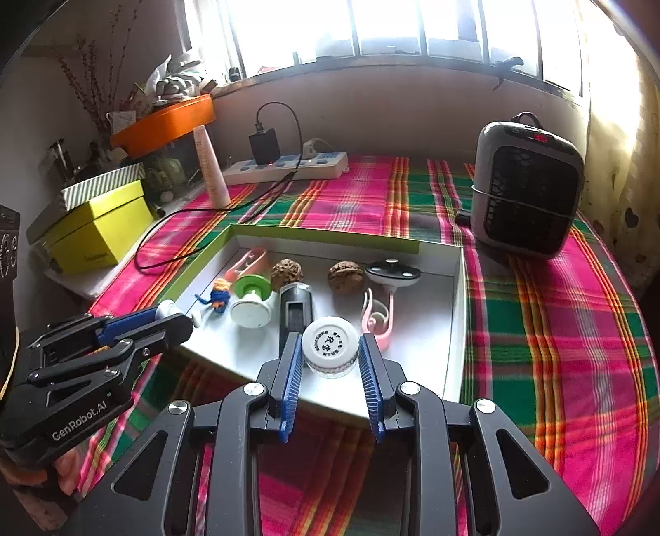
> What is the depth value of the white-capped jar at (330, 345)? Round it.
11 centimetres.
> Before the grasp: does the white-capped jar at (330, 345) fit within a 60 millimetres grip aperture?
Yes.
